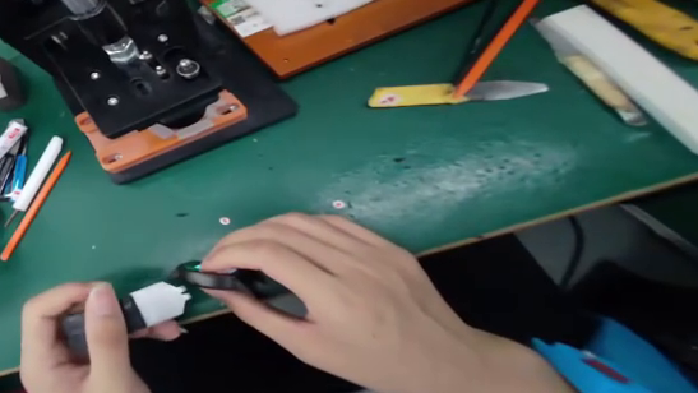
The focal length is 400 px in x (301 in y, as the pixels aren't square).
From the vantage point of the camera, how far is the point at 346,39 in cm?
30.8

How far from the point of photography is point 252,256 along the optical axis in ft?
0.78

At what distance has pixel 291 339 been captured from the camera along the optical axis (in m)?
0.27

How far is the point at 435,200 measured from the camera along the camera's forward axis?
12.54 inches

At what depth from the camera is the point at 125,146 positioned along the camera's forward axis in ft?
0.88

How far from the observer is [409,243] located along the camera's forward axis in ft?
1.02

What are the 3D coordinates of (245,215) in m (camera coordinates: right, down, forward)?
(-0.059, 0.022, 0.301)

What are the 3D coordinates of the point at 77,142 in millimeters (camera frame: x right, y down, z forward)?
(-193, -46, 286)

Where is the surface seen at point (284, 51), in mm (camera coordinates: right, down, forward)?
(-29, -133, 300)

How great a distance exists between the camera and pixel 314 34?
0.996 ft

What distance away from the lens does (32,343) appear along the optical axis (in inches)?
7.85

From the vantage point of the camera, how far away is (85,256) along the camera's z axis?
0.28m
